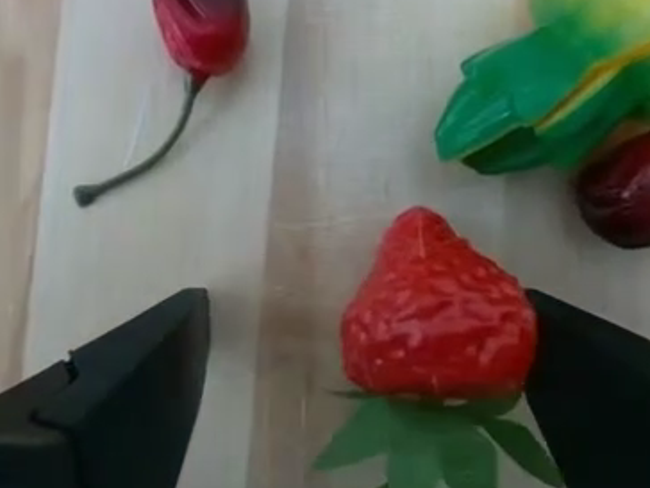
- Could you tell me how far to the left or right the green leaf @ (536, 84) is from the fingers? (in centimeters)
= right 2.6
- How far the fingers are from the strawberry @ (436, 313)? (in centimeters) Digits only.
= 2.4
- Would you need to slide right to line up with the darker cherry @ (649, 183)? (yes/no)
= yes
